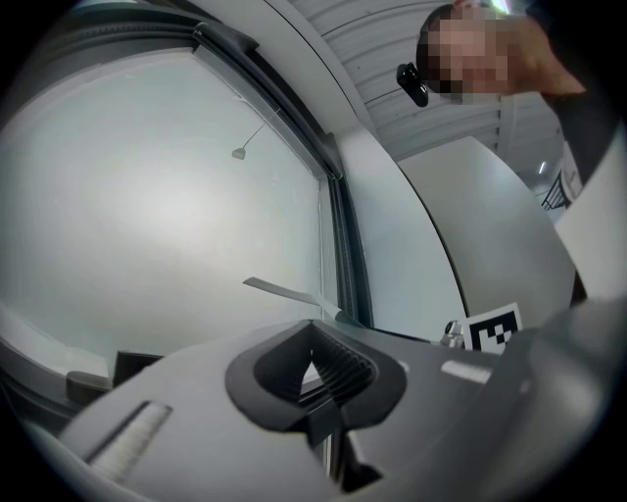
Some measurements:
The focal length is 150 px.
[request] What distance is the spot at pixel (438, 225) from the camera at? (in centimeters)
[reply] 36.8 cm
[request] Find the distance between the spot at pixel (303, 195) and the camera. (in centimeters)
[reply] 49.4 cm
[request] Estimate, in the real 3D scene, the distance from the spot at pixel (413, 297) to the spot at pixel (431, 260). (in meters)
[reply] 0.115 m
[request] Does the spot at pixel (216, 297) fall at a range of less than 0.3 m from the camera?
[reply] yes
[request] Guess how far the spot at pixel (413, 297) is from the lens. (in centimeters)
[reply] 34.2 cm
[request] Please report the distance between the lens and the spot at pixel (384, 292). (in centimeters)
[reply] 39.8 cm
